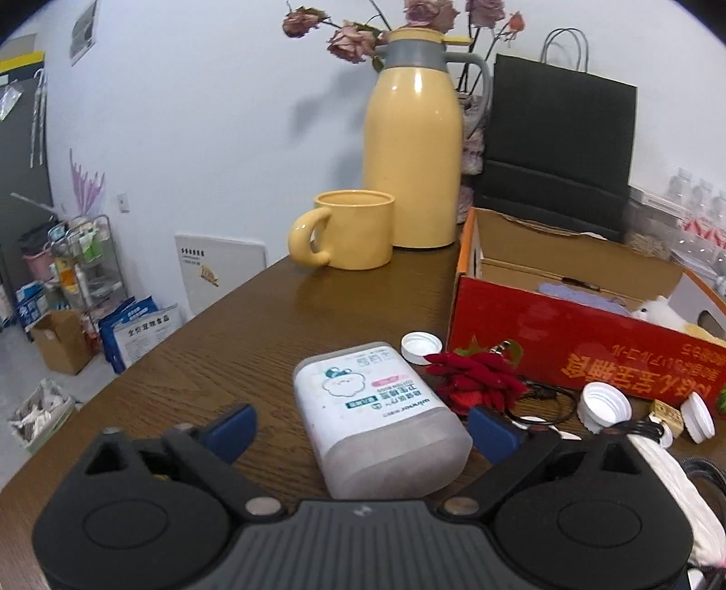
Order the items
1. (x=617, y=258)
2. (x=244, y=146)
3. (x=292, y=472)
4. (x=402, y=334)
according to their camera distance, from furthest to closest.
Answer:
(x=244, y=146) > (x=617, y=258) > (x=402, y=334) > (x=292, y=472)

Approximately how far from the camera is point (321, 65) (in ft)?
1.920

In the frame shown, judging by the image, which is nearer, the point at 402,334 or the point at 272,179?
the point at 402,334

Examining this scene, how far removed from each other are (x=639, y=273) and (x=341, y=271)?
0.391 metres

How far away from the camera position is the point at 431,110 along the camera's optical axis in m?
0.350

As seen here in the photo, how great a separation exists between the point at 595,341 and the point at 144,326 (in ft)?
4.499

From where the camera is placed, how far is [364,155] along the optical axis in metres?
0.416

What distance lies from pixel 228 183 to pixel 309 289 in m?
0.709

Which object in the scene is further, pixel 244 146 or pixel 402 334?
pixel 244 146

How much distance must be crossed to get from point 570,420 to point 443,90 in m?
0.402

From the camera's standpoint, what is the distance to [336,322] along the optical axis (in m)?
0.289

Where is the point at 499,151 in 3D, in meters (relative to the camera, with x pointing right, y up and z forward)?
(0.224, 0.291, 0.471)

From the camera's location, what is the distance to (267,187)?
2.632 ft

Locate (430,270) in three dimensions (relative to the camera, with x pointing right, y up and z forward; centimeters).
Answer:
(7.9, 6.8, 39.0)

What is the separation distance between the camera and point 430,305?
0.317 metres

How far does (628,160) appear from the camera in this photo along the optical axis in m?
0.364

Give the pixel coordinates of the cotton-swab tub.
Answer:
(379, 420)

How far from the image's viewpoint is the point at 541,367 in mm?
212
